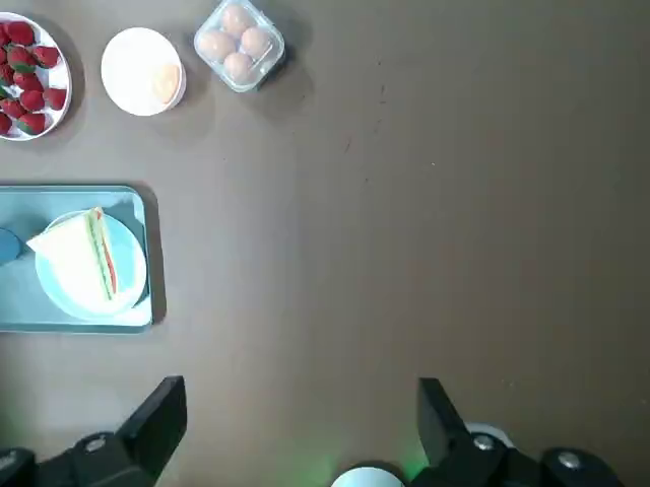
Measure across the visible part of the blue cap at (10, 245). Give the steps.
Real span ≈ 4.7 cm
Edges: (10, 231), (10, 260)
Apparent span = 260 - 231 = 29 px
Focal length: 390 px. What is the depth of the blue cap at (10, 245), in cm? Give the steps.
Depth = focal length * real span / apparent span = 390 * 4.7 / 29 = 63.2 cm
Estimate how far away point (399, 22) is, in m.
0.56
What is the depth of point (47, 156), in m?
0.63
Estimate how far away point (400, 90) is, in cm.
57.8
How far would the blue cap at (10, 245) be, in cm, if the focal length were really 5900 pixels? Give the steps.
Depth = focal length * real span / apparent span = 5900 * 4.7 / 29 = 956.2 cm
